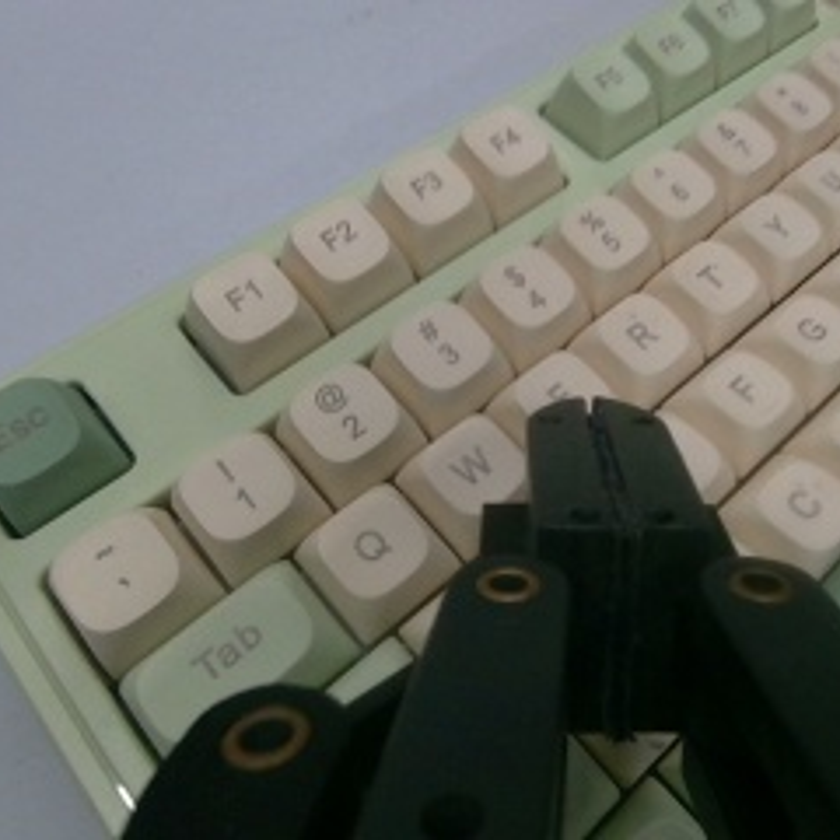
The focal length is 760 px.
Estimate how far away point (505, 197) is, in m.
0.143
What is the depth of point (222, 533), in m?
0.106
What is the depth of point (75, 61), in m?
0.217
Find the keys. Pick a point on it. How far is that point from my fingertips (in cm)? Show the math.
Where the fingertips would meet: pixel (572, 471), depth ~ 11.4 cm
Keys: pixel (642, 330), depth ~ 12.9 cm
Forward = object depth - fingertip depth = 12.9 - 11.4 = 1.5 cm
Right of the fingertips ~ 1.3 cm
Down from the fingertips ~ -2.3 cm
Distance = sqrt(forward**2 + right**2 + down**2) = sqrt(1.5**2 + 1.3**2 + (-2.3)**2) = 3.0 cm
